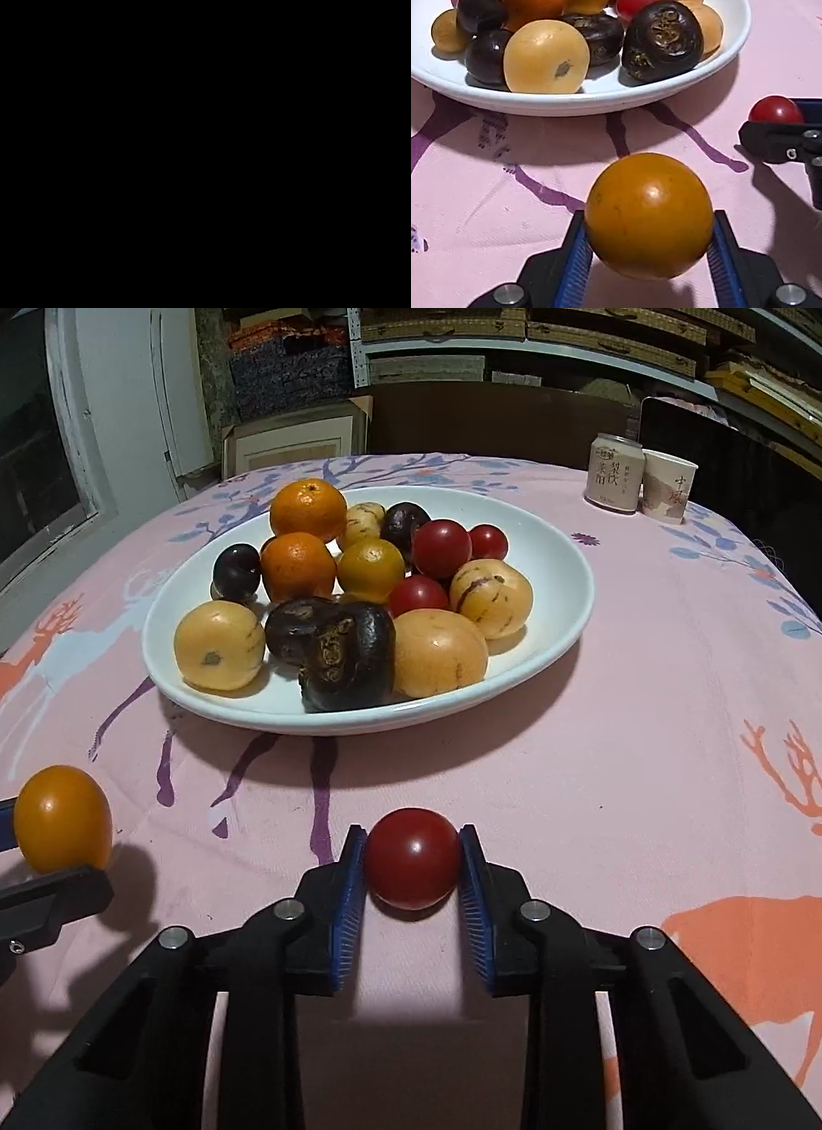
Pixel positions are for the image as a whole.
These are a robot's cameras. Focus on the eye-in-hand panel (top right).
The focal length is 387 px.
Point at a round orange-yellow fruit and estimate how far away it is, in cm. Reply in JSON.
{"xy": [647, 214], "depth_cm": 9.8}
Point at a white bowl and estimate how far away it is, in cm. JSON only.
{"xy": [414, 7], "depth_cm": 22.6}
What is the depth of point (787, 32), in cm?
30.4
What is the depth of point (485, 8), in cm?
18.9
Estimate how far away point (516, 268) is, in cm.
14.1
